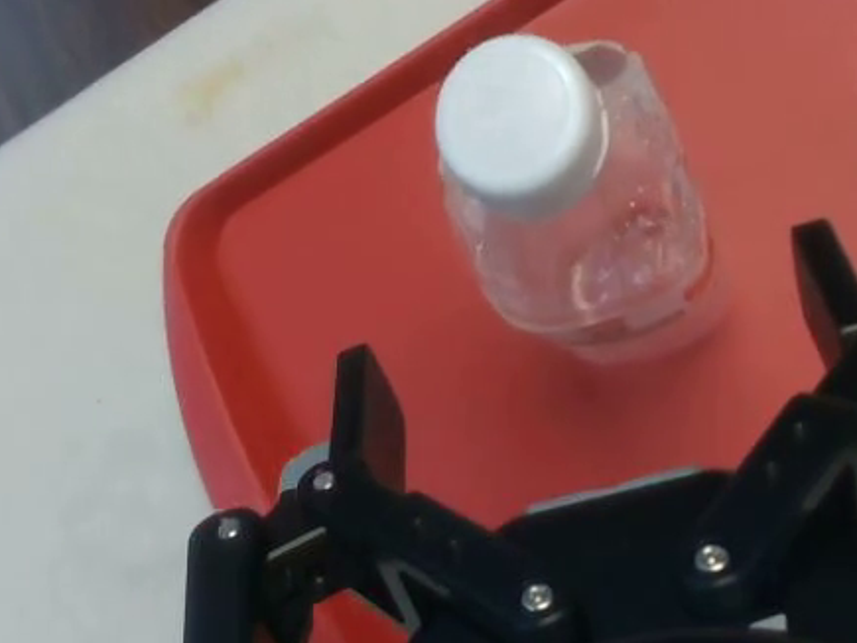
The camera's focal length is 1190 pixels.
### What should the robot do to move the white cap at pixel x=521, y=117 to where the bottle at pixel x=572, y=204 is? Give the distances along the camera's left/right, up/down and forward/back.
right 0.011 m / down 0.014 m / forward 0.010 m

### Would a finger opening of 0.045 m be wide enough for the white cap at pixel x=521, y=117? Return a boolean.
true

